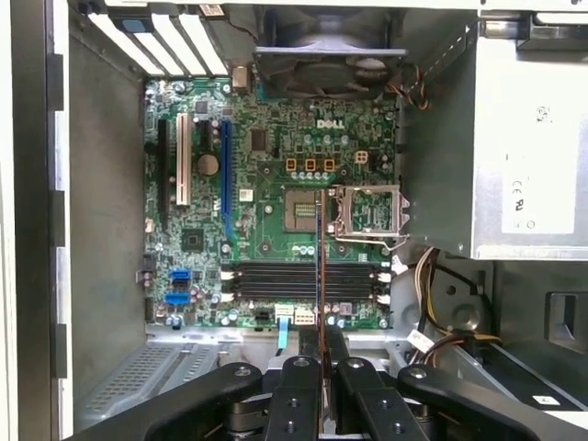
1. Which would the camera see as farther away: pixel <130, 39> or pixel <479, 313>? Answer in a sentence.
That would be pixel <479, 313>.
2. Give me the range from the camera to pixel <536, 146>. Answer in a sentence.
Pixel <536, 146> sits about 0.211 meters away.
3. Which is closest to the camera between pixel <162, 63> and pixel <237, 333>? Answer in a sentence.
Pixel <162, 63> is closest.
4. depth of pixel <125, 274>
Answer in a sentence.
Pixel <125, 274> sits about 0.325 meters away.
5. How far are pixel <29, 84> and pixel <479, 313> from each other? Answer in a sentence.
They're about 0.412 meters apart.
